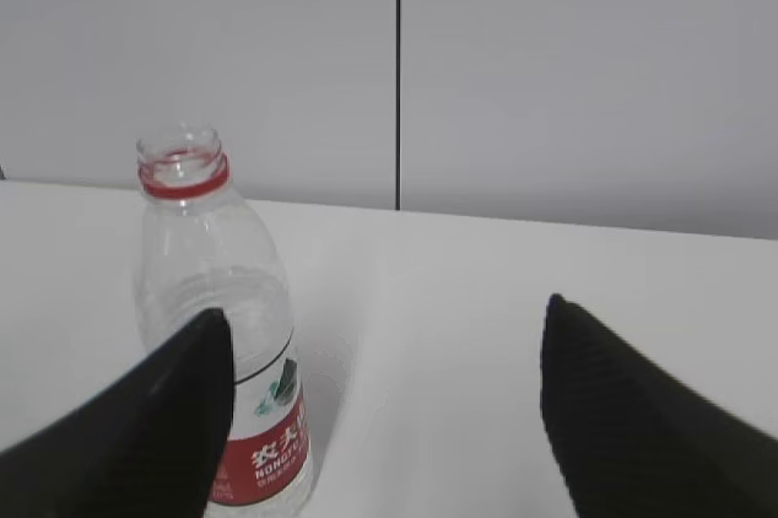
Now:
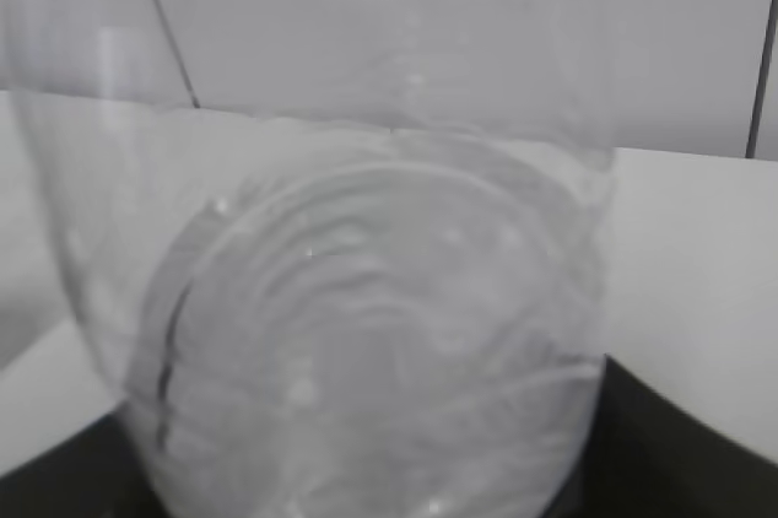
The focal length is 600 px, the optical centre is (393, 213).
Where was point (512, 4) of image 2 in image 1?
[265, 123]
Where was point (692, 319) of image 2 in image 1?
[364, 298]
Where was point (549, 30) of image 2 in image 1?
[289, 139]
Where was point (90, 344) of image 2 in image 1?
out of view
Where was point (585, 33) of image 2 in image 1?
[310, 143]
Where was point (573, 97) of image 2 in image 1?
[306, 178]
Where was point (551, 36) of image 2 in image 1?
[290, 142]
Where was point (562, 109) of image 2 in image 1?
[300, 185]
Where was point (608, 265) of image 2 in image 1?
[326, 276]
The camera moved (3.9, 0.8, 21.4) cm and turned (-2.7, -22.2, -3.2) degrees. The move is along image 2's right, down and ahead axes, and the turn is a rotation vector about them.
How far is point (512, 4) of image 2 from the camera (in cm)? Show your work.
Match in image 1: (265, 123)
Lens distortion: small
Corrected for the turn = (265, 123) rotated by (2.7, 22.2, 3.2) degrees = (506, 94)
Shift in y = 94 - 4 = 90 px
Pixels from centre = 94 - 213 = -119 px
Depth = (focal length · move down - pixels from centre · move ahead) / shift = (600 · 0.8 - (-119) · 21.4) / 90 = (480 - (-2546.6)) / 90 = 3026.6 / 90 = 33.6 cm
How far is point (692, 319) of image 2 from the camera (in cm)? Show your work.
Match in image 1: (364, 298)
Lens distortion: small
Corrected for the turn = (364, 298) rotated by (2.7, 22.2, 3.2) degrees = (600, 278)
Shift in x = 600 - 692 = -92 px
Pixels from centre = 600 - 393 = 207 px
Depth = (focal length · move right - pixels from centre · move ahead) / shift = (600 · 3.9 - 207 · 21.4) / (-92) = (2340 - 4429.8) / (-92) = -2089.8 / (-92) = 22.7 cm
